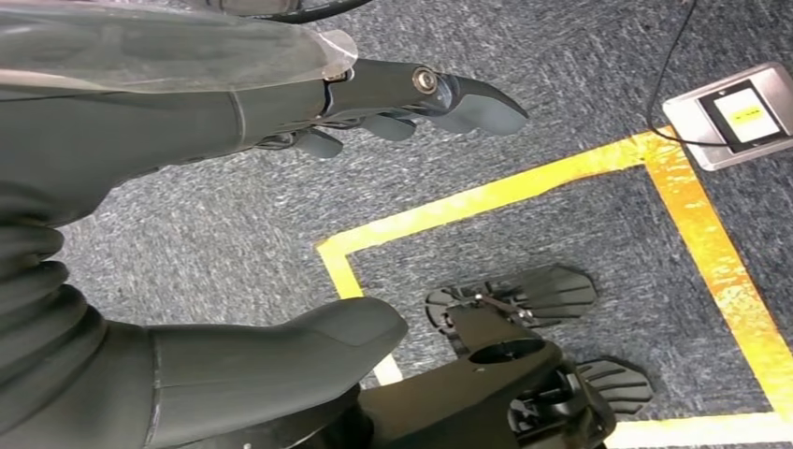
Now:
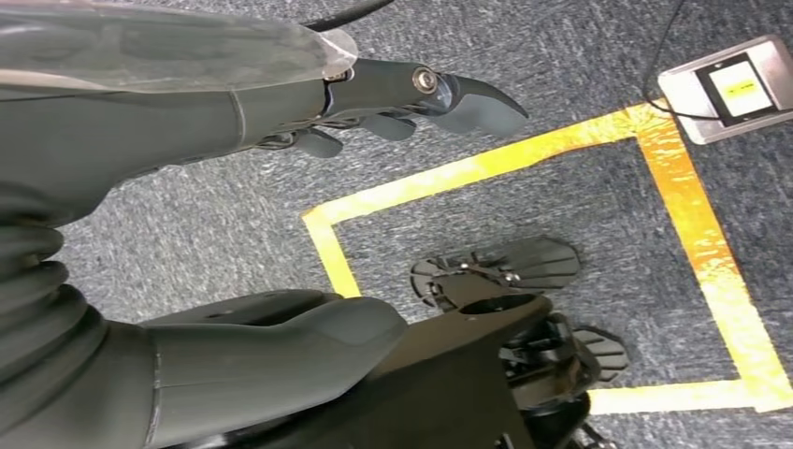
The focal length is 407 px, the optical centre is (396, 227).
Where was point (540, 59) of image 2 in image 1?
[543, 90]
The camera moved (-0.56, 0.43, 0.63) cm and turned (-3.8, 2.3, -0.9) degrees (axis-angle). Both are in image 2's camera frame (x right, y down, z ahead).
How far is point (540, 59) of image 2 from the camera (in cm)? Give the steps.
In image 1: (543, 90)
Lens distortion: small
Without the rotation = (543, 90) rotated by (3.8, -2.3, 0.9) degrees = (531, 64)
Shift in x = 531 − 540 = -9 px, too small to triangulate
Depth ≈ 44.7 cm
